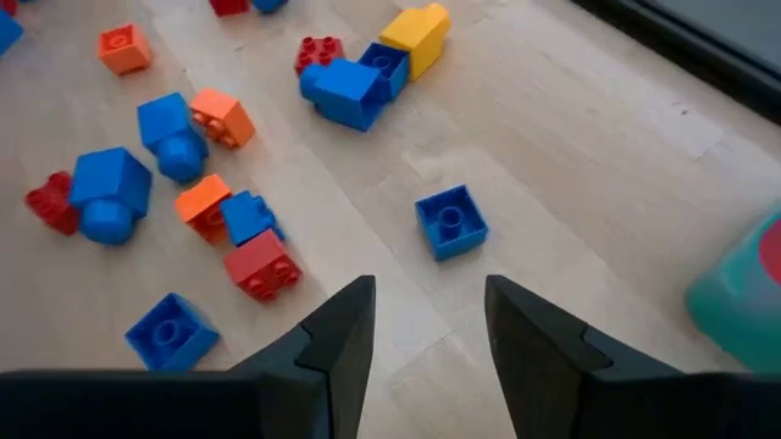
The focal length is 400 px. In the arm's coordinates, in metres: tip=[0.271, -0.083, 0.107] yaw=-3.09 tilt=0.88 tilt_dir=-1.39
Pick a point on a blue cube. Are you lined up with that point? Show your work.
Blue cube: at (172, 139)
Going straight down, the gripper lands at: (445, 362)
Error right in the image ≈ -0.171 m
Error up in the image ≈ 0.139 m
Image right, in the arm's axes = (cos(yaw), sin(yaw)) = (cos(-3.09), sin(-3.09)) = (-0.999, -0.052)
Image up, in the arm's axes = (-sin(yaw), cos(yaw)) = (0.052, -0.999)
Move = error right × image right + error up × image up = -0.171 × (-0.999, -0.052) + 0.139 × (0.052, -0.999) = (0.178, -0.130) m
New position = tip + move = (0.271, -0.083) + (0.178, -0.130) = (0.449, -0.213) m
Distance to move = √(0.178² + (-0.130)²) = 0.220 m
Lined up (within 0.02 m)? 0.220 ≥ 0.02, so no
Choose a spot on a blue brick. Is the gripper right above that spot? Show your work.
Blue brick: at (454, 226)
Going straight down, the gripper lands at: (445, 362)
Error right in the image ≈ 0.010 m
Error up in the image ≈ 0.068 m
Image right, in the arm's axes = (cos(yaw), sin(yaw)) = (cos(-3.09), sin(-3.09)) = (-0.999, -0.052)
Image up, in the arm's axes = (-sin(yaw), cos(yaw)) = (0.052, -0.999)
Move = error right × image right + error up × image up = 0.010 × (-0.999, -0.052) + 0.068 × (0.052, -0.999) = (-0.006, -0.068) m
New position = tip + move = (0.271, -0.083) + (-0.006, -0.068) = (0.265, -0.151) m
Distance to move = √((-0.006)² + (-0.068)²) = 0.068 m
Lined up (within 0.02 m)? 0.068 ≥ 0.02, so no
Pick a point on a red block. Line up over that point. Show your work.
Red block: at (264, 270)
Going straight down, the gripper lands at: (445, 362)
Error right in the image ≈ -0.093 m
Error up in the image ≈ 0.043 m
Image right, in the arm's axes = (cos(yaw), sin(yaw)) = (cos(-3.09), sin(-3.09)) = (-0.999, -0.052)
Image up, in the arm's axes = (-sin(yaw), cos(yaw)) = (0.052, -0.999)
Move = error right × image right + error up × image up = -0.093 × (-0.999, -0.052) + 0.043 × (0.052, -0.999) = (0.095, -0.038) m
New position = tip + move = (0.271, -0.083) + (0.095, -0.038) = (0.366, -0.121) m
Distance to move = √(0.095² + (-0.038)²) = 0.102 m
Lined up to begin with (within 0.02 m)? 0.102 ≥ 0.02, so no
